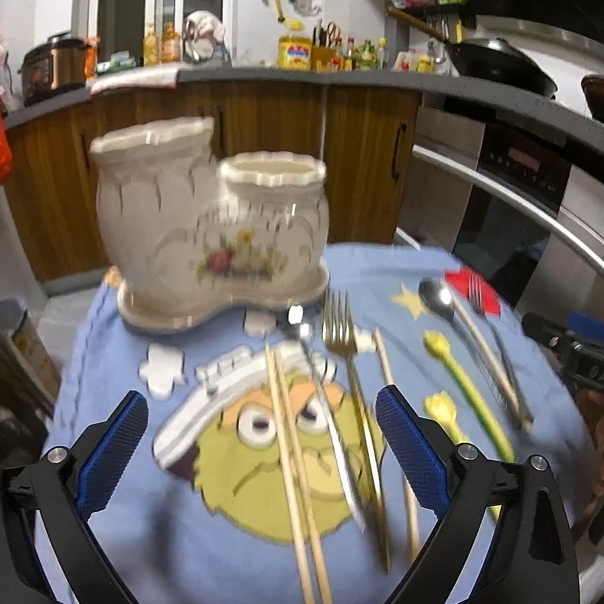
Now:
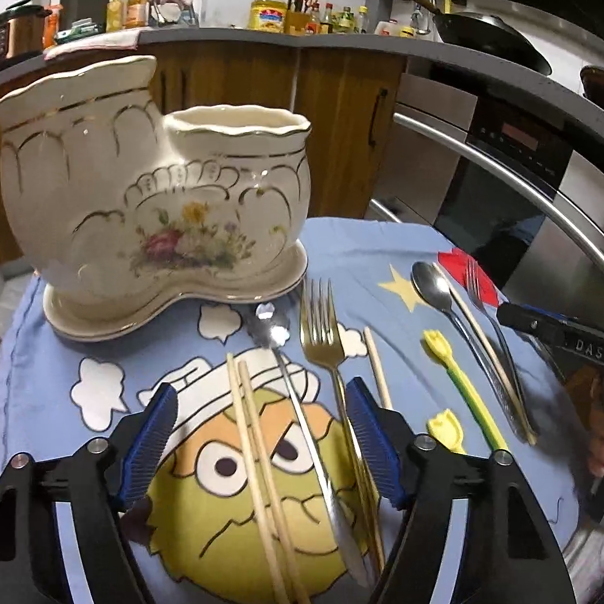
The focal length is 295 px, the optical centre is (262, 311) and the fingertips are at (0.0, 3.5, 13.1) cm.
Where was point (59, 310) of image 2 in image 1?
[132, 307]
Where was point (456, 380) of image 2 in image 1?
[453, 371]
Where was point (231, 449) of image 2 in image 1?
[265, 411]
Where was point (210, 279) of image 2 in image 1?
[254, 286]
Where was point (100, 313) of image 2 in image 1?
[169, 310]
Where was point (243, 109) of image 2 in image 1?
[278, 160]
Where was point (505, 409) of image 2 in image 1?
[497, 396]
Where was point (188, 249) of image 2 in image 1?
[239, 264]
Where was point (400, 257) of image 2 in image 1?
[409, 276]
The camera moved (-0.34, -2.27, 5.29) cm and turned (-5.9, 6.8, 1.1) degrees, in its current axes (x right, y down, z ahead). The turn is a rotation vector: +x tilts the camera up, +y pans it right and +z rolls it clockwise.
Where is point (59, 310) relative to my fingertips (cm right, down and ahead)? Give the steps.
In image 1: (132, 307)
Lens distortion: noticeable, but triangulation still works here
Corrected for the turn = (132, 307) rotated by (5.9, -6.8, -1.1) degrees = (86, 278)
Parallax in y = 278 - 310 = -32 px
Pixels from centre = 278 - 311 = -33 px
Depth = (focal length × move down - pixels from centre × move ahead) / parallax = (295 × (-2.27) - (-33) × 5.29) / (-32) = (-669.65 - (-174.57)) / (-32) = -495.08 / (-32) = 15.5 cm
Right of the camera ≈ -12.9 cm
Down from the camera ≈ -0.1 cm
Offset = (right, down, depth) - fingertips = (-12.9, -0.1, 15.5) - (0.0, 3.5, 13.1) = (-12.9, -3.6, 2.4) cm
Between the fingers? no
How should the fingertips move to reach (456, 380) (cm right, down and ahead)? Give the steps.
In image 1: (453, 371)
Lens distortion: noticeable, but triangulation still works here
Corrected for the turn = (453, 371) rotated by (5.9, -6.8, -1.1) degrees = (405, 334)
Parallax in x = 405 - 456 = -51 px
Pixels from centre = 405 - 262 = 143 px
Depth = (focal length × move right - pixels from centre × move ahead) / parallax = (295 × (-0.34) - 143 × 5.29) / (-51) = (-100.3 - 756.47) / (-51) = -856.77 / (-51) = 16.8 cm
Right of the camera ≈ 13.5 cm
Down from the camera ≈ 4.7 cm
Offset = (right, down, depth) - fingertips = (13.5, 4.7, 16.8) - (0.0, 3.5, 13.1) = (13.5, 1.2, 3.7) cm
Between the fingers? no
